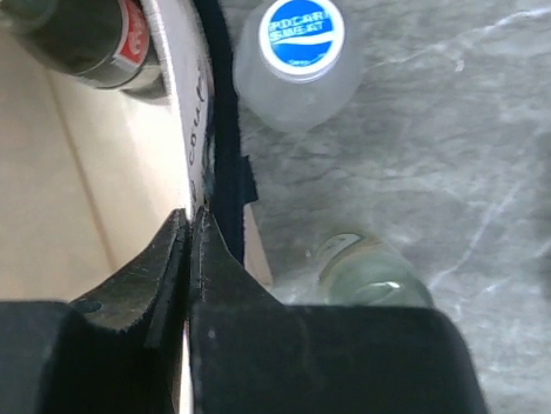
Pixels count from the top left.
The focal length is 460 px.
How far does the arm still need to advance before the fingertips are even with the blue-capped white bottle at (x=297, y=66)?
5.3cm
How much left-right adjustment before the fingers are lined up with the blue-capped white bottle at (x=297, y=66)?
Right: 3.7cm
